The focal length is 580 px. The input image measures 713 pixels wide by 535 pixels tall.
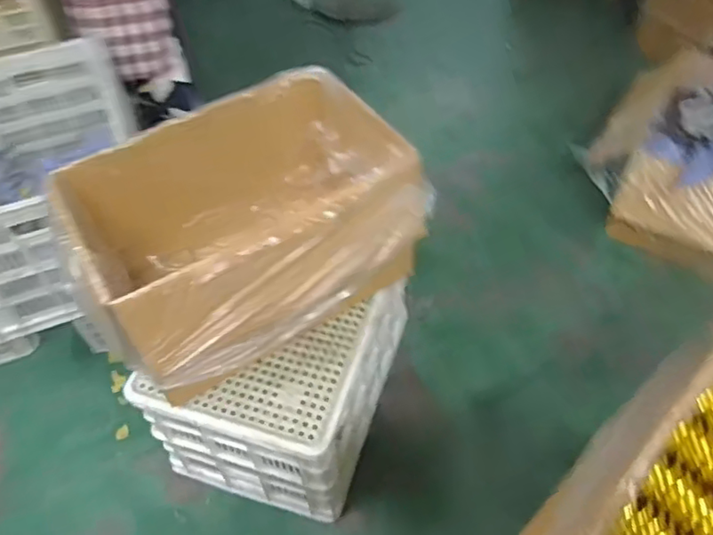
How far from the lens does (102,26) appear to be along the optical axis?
1.81 meters

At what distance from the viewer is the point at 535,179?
86.68 inches

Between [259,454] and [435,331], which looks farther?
[435,331]

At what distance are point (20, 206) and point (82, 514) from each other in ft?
2.58

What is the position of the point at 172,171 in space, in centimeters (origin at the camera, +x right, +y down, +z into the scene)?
(-41.9, -21.7, 132.9)

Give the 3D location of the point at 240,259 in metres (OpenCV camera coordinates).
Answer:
(-0.197, -0.013, 0.993)

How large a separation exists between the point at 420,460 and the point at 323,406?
0.39 m

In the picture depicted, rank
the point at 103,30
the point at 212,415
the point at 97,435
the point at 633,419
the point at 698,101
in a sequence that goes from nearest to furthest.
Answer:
the point at 633,419
the point at 212,415
the point at 97,435
the point at 103,30
the point at 698,101

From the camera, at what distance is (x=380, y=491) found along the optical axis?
1.46 m

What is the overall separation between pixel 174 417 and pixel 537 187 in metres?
1.55

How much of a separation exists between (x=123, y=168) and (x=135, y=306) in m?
0.44

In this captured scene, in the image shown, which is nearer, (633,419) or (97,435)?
(633,419)

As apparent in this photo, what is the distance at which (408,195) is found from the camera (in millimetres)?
1157

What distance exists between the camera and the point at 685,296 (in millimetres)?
1955

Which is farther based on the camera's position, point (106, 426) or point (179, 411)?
point (106, 426)

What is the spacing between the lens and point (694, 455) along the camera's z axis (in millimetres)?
1041

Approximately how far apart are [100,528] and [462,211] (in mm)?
1760

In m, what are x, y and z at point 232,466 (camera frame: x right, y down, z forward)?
(-0.293, 0.470, 1.384)

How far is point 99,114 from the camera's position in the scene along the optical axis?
73.50 inches

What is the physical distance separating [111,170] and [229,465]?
72.1cm

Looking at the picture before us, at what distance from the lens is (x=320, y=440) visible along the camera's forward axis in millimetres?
1191

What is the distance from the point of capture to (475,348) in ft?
6.11

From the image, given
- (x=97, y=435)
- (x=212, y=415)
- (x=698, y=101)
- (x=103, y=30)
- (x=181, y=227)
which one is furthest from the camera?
(x=698, y=101)
